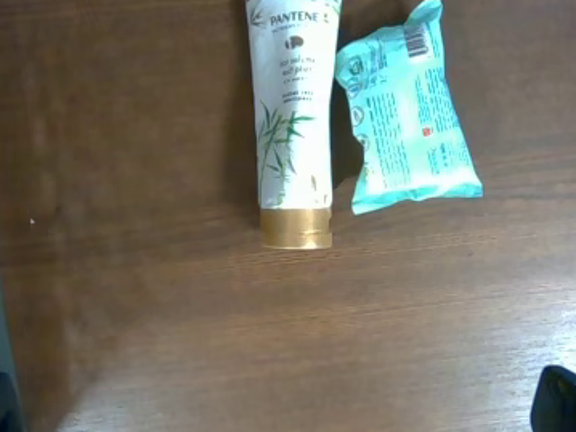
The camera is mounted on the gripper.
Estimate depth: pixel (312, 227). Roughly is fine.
About 33 centimetres from the camera.

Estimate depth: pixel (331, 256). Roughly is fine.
About 39 centimetres from the camera.

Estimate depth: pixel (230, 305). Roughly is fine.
About 39 centimetres from the camera.

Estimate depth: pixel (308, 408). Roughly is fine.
About 40 centimetres from the camera.

